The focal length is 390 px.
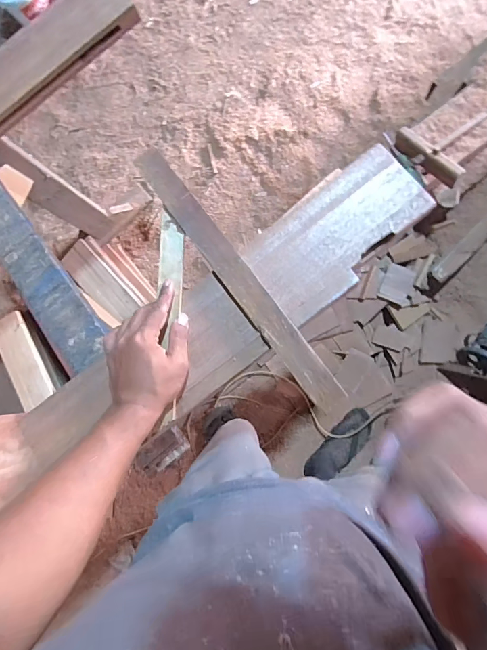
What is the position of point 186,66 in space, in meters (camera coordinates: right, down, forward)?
(-0.208, -0.943, 1.428)

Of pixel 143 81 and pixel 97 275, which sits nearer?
pixel 97 275

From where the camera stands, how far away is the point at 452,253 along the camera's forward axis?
1.11 metres

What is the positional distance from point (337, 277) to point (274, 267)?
0.262 feet

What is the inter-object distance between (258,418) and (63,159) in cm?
120.3

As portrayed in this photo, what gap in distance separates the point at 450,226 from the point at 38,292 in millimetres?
1063

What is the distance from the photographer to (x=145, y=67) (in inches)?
56.83

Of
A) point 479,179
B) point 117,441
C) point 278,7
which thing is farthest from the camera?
point 278,7

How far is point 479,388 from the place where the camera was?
1.10 metres

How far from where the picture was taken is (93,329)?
62.8cm

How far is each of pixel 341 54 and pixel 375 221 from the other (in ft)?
3.94

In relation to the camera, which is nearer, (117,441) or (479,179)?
(117,441)

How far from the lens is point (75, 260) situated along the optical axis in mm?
1277

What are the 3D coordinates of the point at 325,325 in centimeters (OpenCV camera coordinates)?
(25.1, 0.1, 120.8)

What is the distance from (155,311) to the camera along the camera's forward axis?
48.3 cm

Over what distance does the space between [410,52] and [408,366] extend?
1.05 m

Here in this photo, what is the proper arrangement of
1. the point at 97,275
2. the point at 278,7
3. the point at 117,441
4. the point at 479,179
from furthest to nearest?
the point at 278,7
the point at 97,275
the point at 479,179
the point at 117,441

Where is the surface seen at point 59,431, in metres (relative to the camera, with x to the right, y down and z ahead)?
(-0.245, 0.142, 0.522)

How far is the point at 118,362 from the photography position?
1.543 feet

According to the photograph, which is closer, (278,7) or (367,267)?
(367,267)

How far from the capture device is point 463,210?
1088mm

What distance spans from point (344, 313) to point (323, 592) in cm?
99.4

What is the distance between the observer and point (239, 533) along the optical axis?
0.30m
